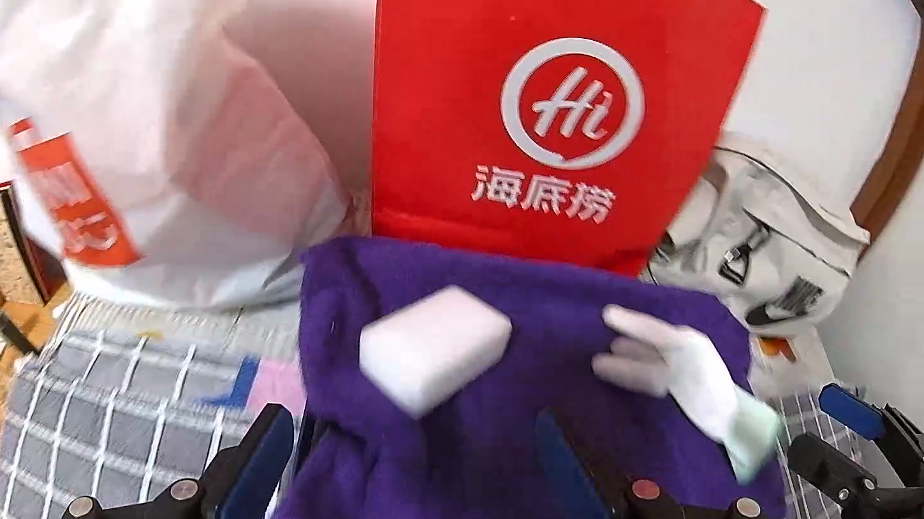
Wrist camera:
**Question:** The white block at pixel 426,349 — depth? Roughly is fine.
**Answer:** The distance from the camera to the white block at pixel 426,349 is 211 millimeters.

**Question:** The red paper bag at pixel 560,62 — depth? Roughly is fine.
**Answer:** The distance from the camera to the red paper bag at pixel 560,62 is 168 millimeters.

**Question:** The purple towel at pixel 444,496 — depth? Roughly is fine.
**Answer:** The distance from the camera to the purple towel at pixel 444,496 is 197 millimeters.

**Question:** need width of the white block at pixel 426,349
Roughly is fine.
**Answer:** The white block at pixel 426,349 is approximately 57 millimeters in width.

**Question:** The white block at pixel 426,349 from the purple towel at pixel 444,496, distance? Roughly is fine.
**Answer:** The distance separating the white block at pixel 426,349 and the purple towel at pixel 444,496 is roughly 82 millimeters.

